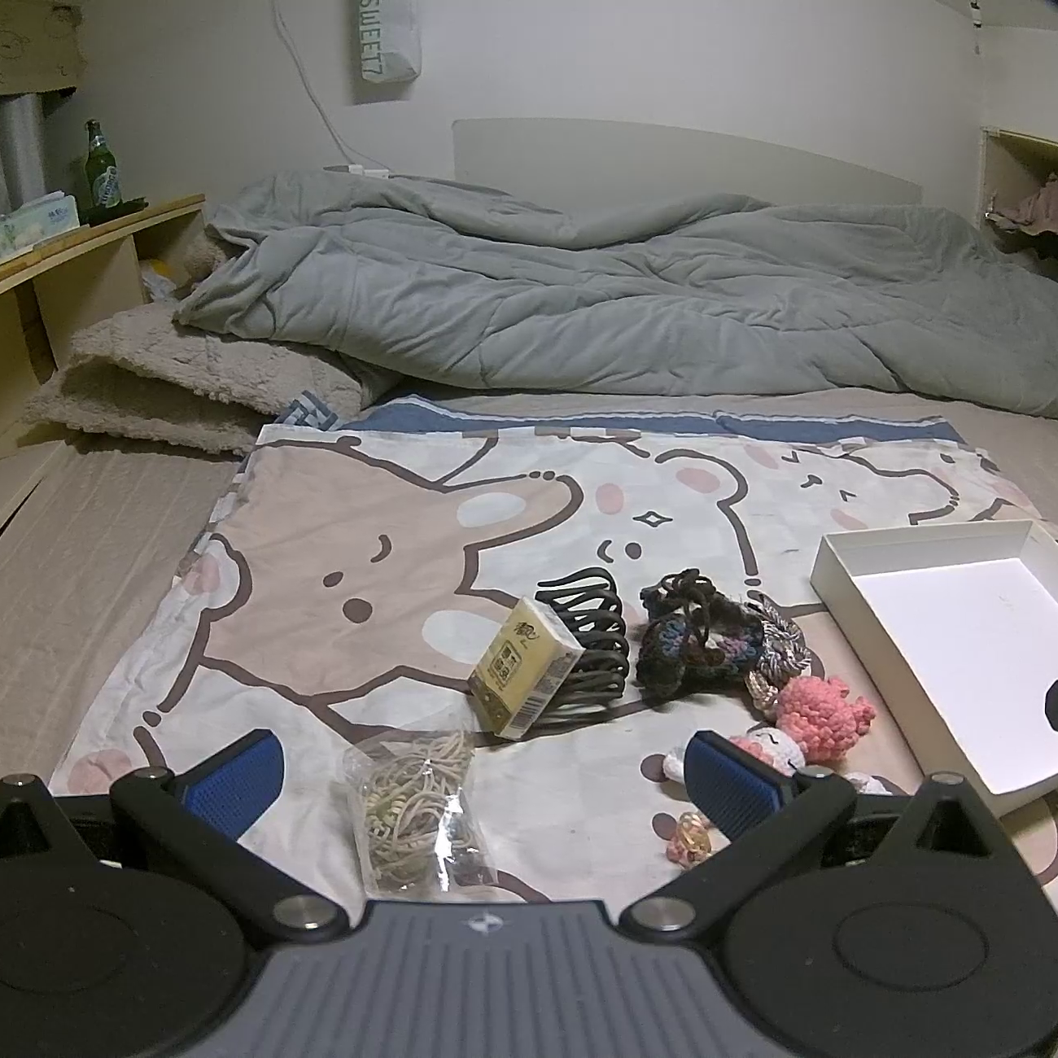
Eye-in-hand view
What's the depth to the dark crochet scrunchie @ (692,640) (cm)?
It's roughly 38.6 cm from the lens.
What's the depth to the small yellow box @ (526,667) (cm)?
It's roughly 36.5 cm from the lens.
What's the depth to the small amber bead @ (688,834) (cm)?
It's roughly 30.3 cm from the lens.
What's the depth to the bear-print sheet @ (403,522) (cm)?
It's roughly 57.5 cm from the lens.
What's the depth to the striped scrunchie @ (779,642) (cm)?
It's roughly 38.4 cm from the lens.
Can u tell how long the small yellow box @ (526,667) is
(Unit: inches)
Roughly 3.5 in at its longest.
